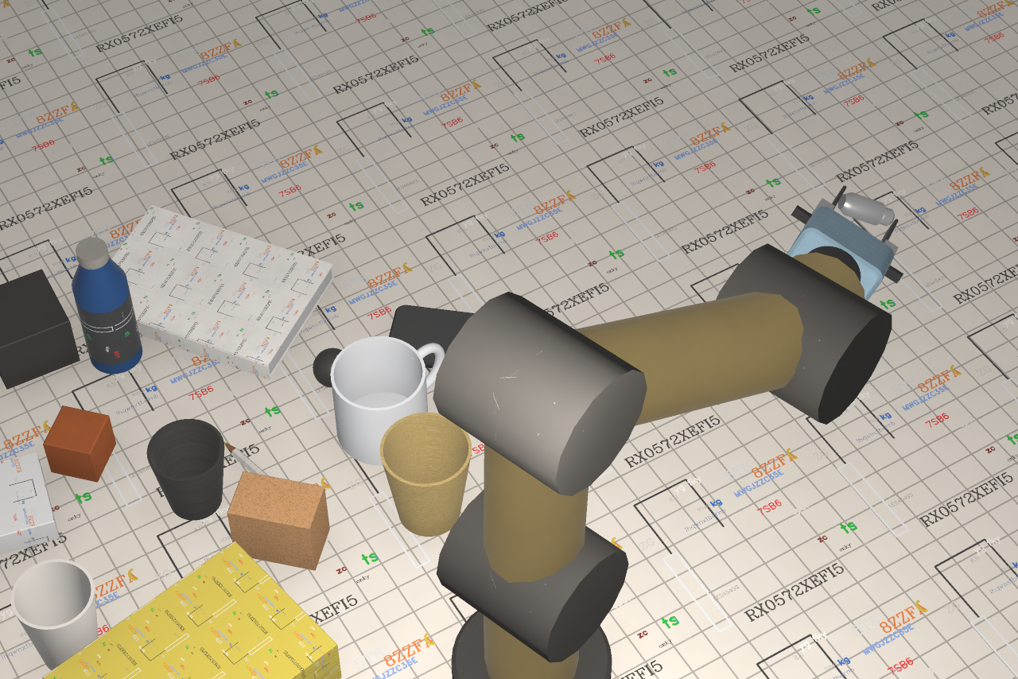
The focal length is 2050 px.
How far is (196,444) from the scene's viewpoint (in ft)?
6.42

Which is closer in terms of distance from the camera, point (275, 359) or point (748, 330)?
point (748, 330)

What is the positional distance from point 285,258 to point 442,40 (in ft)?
1.28

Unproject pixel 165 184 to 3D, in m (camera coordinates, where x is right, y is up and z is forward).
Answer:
(-0.374, 0.170, 2.241)

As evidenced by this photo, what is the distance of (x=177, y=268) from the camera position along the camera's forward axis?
84.00 inches

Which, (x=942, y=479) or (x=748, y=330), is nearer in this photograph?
(x=748, y=330)

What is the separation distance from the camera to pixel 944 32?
239.3cm

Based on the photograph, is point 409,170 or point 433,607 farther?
point 409,170

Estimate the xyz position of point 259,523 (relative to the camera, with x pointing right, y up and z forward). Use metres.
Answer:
(-0.228, -0.169, 1.880)

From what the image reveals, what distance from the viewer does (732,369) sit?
161.6 centimetres

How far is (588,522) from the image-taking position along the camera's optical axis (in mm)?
1956

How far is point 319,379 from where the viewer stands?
6.697 feet

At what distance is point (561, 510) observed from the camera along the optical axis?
1.59 metres

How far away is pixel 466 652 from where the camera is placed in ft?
5.99

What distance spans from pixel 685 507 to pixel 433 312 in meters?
0.34

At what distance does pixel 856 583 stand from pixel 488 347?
57.6 cm

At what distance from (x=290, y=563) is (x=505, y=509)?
0.39 meters
